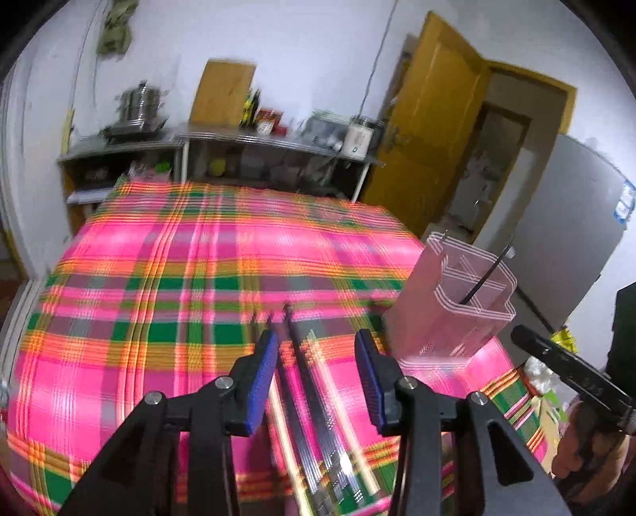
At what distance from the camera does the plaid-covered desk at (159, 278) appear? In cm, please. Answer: 27.7 cm.
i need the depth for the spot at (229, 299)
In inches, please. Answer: 11.4 in.
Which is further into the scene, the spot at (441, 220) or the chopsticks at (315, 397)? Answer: The spot at (441, 220).
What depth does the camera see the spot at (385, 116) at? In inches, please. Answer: 55.5 in.
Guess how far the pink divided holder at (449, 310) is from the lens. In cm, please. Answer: 22.0 cm.
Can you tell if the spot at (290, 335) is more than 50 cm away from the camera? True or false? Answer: False.
